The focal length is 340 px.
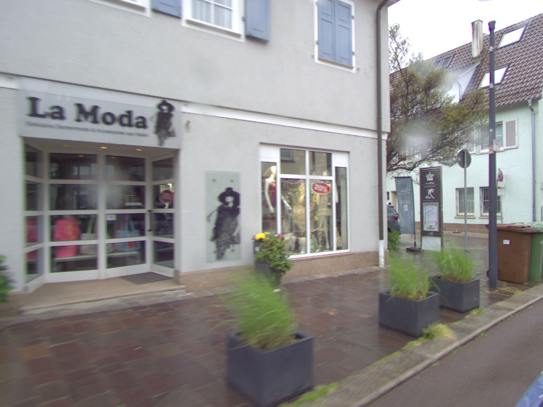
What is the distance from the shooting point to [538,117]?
15260 millimetres

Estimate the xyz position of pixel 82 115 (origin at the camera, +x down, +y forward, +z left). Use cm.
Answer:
(-120, 490, 267)

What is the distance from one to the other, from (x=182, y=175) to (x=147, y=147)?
26.8 inches

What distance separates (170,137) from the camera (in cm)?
553

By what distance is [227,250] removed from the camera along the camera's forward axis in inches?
238

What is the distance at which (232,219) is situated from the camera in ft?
19.9

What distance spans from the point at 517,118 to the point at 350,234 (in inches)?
535

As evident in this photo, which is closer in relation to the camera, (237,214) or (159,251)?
(237,214)

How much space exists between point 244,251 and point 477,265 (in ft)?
18.2

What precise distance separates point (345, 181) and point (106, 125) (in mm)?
4973

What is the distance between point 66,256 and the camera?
6.10 meters

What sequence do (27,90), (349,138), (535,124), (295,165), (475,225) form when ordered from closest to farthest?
(27,90), (349,138), (295,165), (535,124), (475,225)

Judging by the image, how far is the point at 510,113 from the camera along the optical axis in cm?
1621

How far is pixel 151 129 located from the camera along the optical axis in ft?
17.8

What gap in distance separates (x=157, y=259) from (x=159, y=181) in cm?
173

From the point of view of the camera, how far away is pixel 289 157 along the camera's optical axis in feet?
37.1

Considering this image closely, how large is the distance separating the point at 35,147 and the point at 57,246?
167cm

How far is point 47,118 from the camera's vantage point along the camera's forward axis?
4671 mm

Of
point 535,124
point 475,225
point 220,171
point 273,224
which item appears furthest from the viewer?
point 475,225

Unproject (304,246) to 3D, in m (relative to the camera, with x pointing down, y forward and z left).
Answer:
(0.88, 7.29, -0.70)

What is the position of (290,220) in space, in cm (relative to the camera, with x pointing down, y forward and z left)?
(35, 742, -41)

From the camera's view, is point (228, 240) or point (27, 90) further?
point (228, 240)

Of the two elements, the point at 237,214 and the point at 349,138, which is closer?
the point at 237,214
